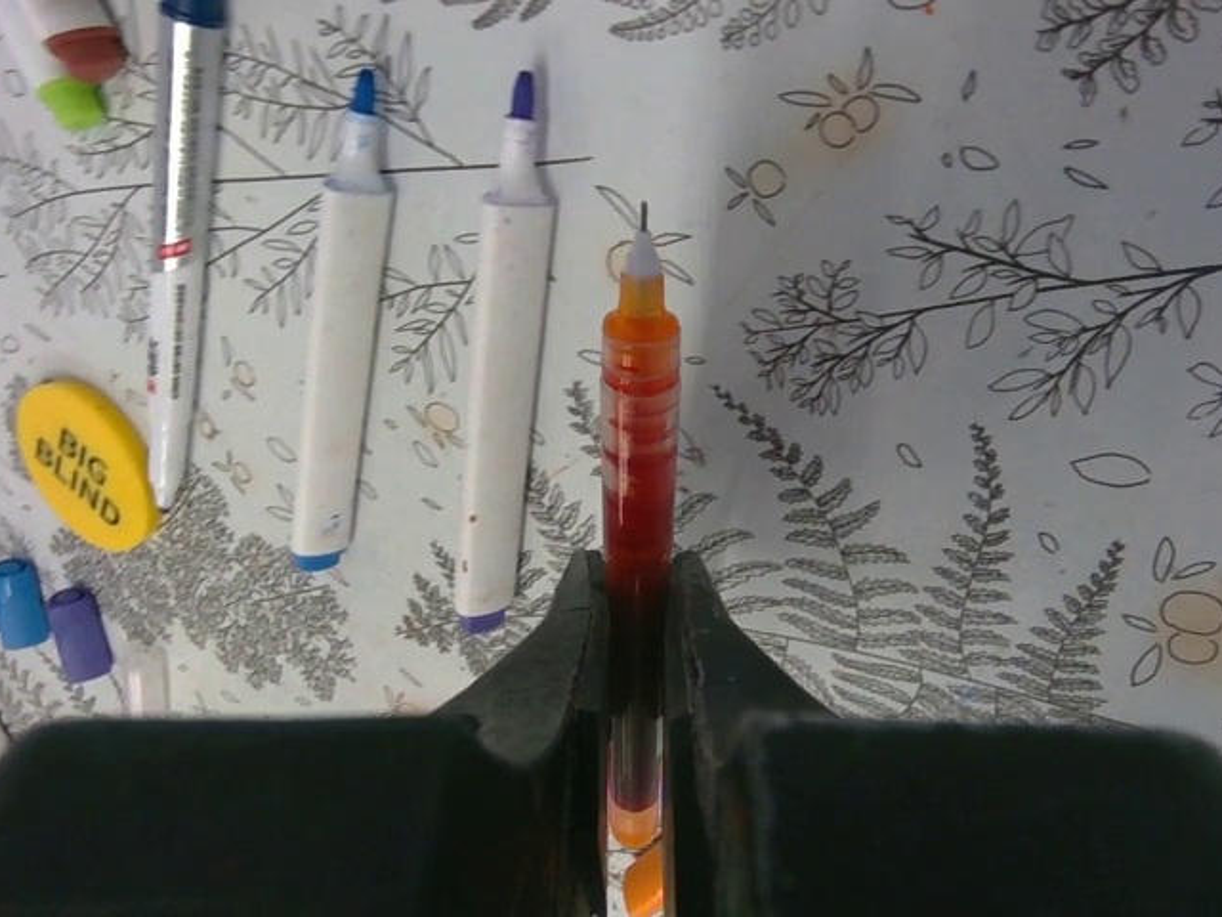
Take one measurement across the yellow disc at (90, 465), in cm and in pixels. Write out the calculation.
Real size ~ 4.9 cm
Opposite edges: (37, 385), (140, 540)
Size in pixels = sqrt((140 - 37)**2 + (540 - 385)**2) = 186 px
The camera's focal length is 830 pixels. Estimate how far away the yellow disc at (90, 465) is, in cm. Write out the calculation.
Depth = focal length * real size / size in pixels = 830 * 4.9 / 186 = 21.9 cm
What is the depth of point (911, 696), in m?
0.154
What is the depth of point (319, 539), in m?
0.190
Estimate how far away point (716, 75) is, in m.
0.125
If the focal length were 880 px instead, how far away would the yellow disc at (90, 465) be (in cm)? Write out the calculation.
Depth = focal length * real size / size in pixels = 880 * 4.9 / 186 = 23.2 cm
